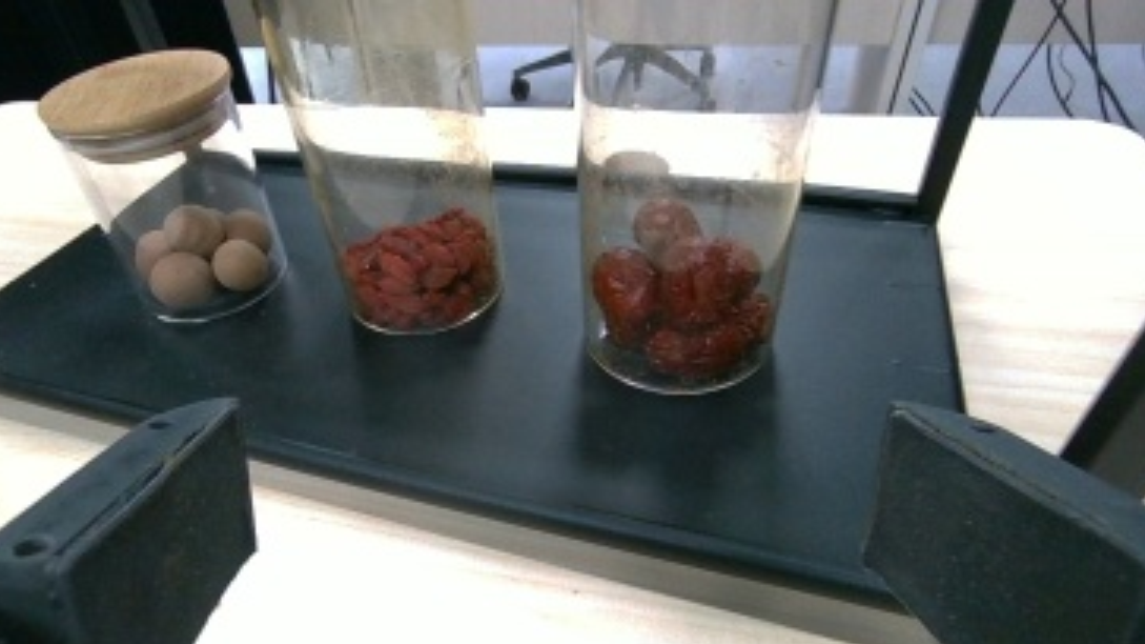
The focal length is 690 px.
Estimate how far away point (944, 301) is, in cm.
24.2
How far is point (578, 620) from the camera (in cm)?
17.8
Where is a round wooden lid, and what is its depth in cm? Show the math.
Pixel: (149, 89)
Edge pixels: (39, 111), (229, 79)
Size in pixels = √((229 - 39)² + (111 - 79)²) = 193 px
Real size ≈ 6.7 cm
Depth = focal length · real size / size in pixels = 690 · 6.7 / 193 = 24.0 cm
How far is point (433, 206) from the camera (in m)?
0.231
